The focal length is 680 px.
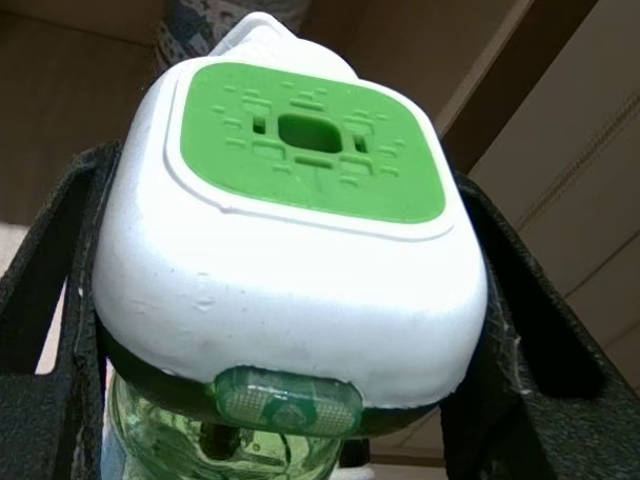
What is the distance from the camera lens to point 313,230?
78 millimetres

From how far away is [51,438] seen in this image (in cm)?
6.7

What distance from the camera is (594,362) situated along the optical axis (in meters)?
0.09

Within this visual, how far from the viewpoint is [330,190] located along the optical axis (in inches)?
3.24

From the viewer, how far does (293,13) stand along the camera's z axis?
0.969 feet

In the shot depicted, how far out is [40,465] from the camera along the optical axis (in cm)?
6.5

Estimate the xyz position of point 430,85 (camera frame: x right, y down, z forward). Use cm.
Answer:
(3.8, -5.6, 25.1)

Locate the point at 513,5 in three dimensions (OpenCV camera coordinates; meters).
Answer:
(0.055, -0.068, 0.204)

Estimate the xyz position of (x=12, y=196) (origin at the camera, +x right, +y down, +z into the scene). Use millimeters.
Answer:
(-133, -18, 275)

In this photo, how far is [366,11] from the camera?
12.80 inches

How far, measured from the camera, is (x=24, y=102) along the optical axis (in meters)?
0.31

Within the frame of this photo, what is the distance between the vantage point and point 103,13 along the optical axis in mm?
350
